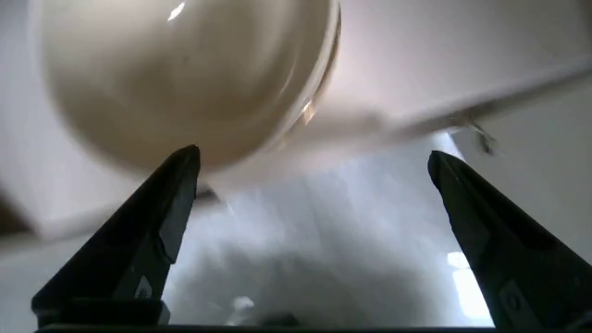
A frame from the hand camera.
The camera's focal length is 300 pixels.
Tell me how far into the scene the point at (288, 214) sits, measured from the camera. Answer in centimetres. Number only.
64.9
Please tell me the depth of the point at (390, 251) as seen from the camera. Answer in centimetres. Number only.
59.8
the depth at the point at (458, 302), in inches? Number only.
22.3
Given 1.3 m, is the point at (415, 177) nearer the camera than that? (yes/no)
yes
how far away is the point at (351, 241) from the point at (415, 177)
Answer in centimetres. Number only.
18.0
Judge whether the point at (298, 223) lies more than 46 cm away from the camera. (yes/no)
yes
